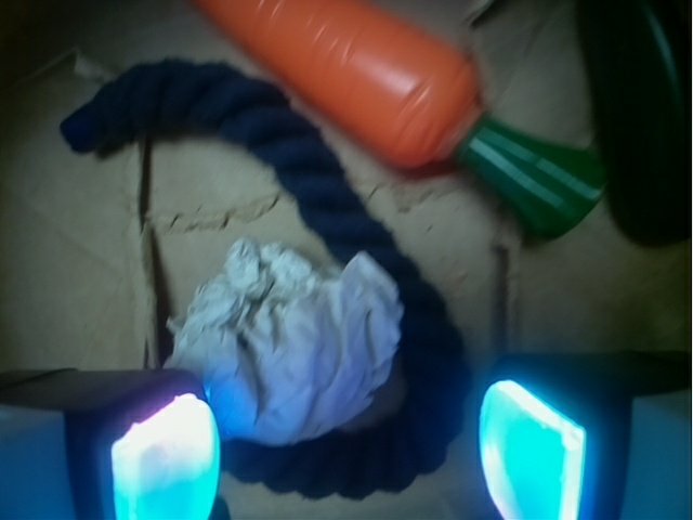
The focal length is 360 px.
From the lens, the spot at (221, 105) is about 0.09 m away.
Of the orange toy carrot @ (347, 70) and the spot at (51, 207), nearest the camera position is the orange toy carrot @ (347, 70).
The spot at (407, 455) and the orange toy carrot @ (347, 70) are 0.10 m apart.
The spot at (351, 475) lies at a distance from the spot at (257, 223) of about 0.08 m.
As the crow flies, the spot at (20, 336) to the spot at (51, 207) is 0.05 m.
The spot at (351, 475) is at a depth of 0.10 m.
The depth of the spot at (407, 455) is 0.10 m.
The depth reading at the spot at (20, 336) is 0.12 m.
